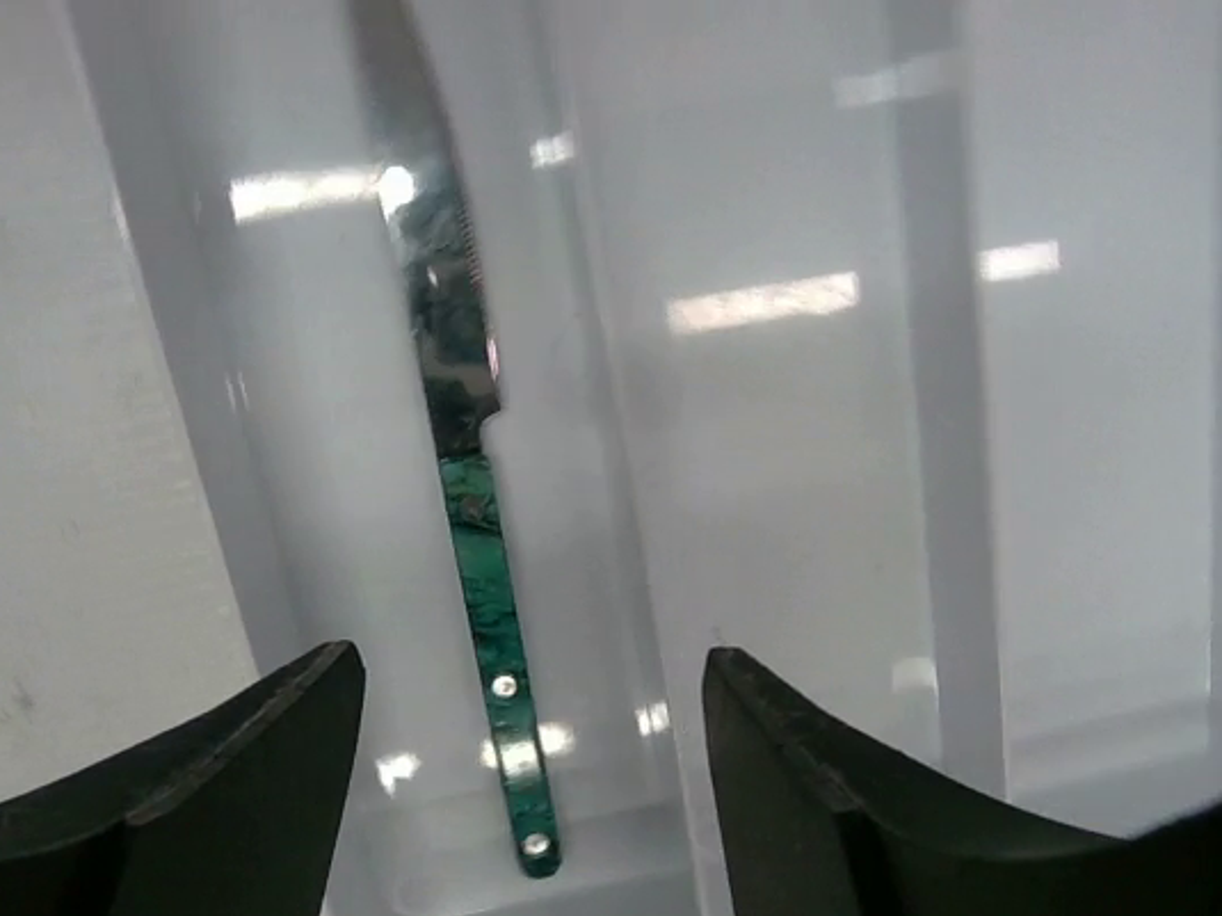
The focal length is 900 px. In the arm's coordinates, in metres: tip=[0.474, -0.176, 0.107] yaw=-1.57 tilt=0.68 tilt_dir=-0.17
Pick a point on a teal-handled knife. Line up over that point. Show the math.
Teal-handled knife: pixel (489, 617)
Going straight down, the gripper lands at: (502, 573)
Gap right in the image ≈ -0.003 m
Gap up in the image ≈ -0.012 m
Image right, in the arm's axes = (cos(yaw), sin(yaw)) = (cos(-1.57), sin(-1.57)) = (0.001, -1.000)
Image up, in the arm's axes = (-sin(yaw), cos(yaw)) = (1.000, 0.001)
Move = gap right × image right + gap up × image up = -0.003 × (0.001, -1.000) + (-0.012) × (1.000, 0.001) = (-0.012, 0.003) m
Goal = tip + move = (0.474, -0.176) + (-0.012, 0.003) = (0.462, -0.173) m
Length of the move = √((-0.012)² + 0.003²) = 0.012 m
Lined up before moving (within 0.02 m)? 0.012 < 0.02, so yes
